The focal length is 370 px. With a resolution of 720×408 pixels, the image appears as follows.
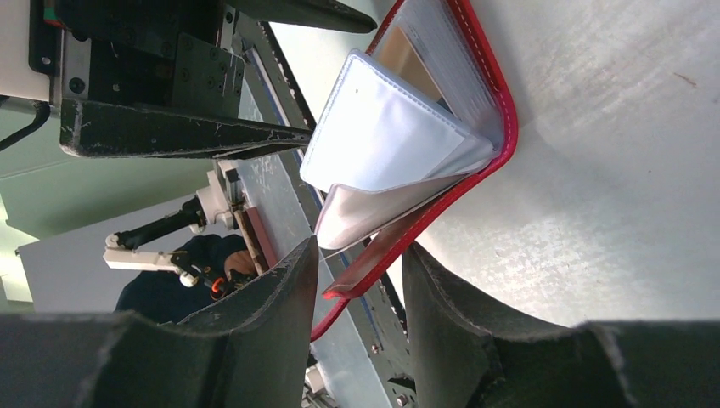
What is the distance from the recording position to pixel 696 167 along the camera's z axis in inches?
3.69

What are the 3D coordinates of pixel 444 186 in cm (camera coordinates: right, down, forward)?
(3.3, -0.7, 14.8)

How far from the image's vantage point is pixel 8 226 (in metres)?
1.662

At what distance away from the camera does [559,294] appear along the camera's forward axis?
14.7cm

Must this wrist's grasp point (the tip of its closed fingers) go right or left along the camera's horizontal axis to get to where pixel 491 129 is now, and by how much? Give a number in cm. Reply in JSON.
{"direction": "right", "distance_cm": 4.9}

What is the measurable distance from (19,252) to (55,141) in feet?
2.796

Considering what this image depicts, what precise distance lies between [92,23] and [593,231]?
198 millimetres

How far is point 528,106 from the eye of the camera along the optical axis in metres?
0.130

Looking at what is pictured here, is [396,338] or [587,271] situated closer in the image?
[587,271]

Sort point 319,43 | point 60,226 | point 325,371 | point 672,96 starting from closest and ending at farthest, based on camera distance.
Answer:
point 672,96
point 319,43
point 325,371
point 60,226

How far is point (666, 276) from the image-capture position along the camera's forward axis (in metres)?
0.109

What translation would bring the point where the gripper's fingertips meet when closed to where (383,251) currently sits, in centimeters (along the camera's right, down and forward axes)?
(1.0, 0.2, 0.1)

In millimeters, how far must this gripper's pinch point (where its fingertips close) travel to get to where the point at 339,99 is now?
60

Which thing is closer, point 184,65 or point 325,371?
point 184,65

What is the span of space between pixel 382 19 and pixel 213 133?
0.102 meters

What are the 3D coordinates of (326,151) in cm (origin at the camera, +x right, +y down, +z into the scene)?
(-1.7, -2.4, 16.9)

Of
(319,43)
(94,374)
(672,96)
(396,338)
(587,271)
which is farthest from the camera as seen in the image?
(396,338)

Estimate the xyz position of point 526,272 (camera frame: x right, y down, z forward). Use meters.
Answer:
(0.071, 0.030, 0.159)

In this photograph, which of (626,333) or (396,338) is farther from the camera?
(396,338)

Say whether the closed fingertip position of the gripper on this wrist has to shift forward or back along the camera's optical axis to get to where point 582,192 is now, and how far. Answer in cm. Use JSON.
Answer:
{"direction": "back", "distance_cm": 2.6}

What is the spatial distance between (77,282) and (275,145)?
2.102m

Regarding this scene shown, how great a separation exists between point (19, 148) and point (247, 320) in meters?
1.716

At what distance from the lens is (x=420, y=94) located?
136 millimetres

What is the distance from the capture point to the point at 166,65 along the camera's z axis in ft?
0.576

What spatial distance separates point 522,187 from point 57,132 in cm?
165.6

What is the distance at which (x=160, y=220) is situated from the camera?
1.025 meters

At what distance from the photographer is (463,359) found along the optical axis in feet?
0.198
